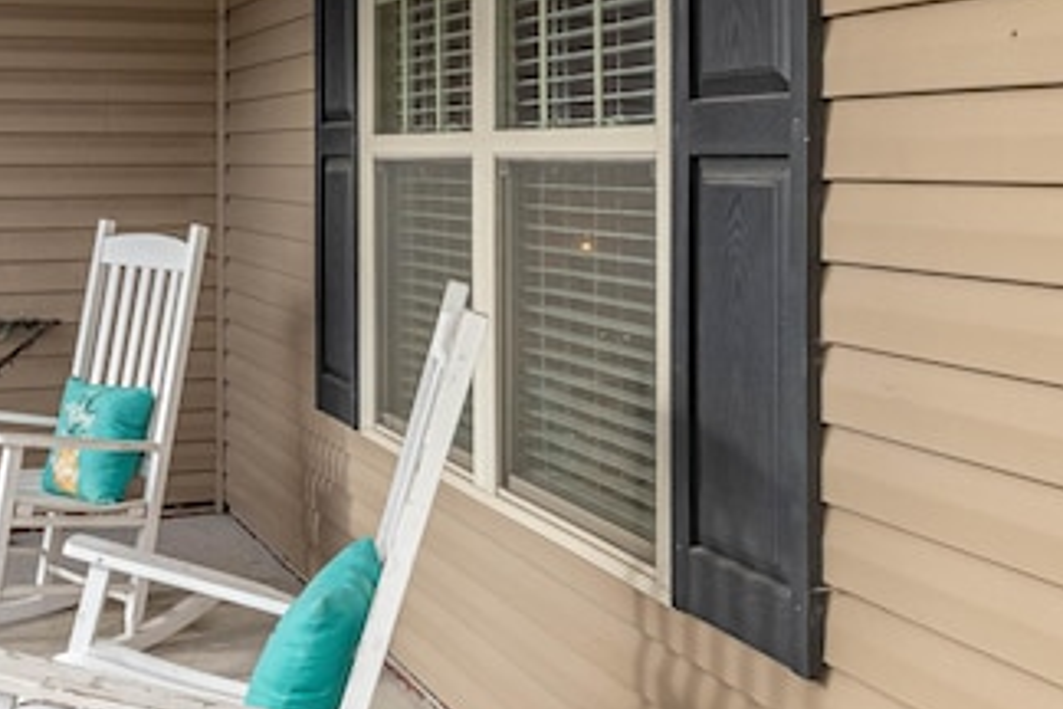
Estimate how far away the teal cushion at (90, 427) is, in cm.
414.1
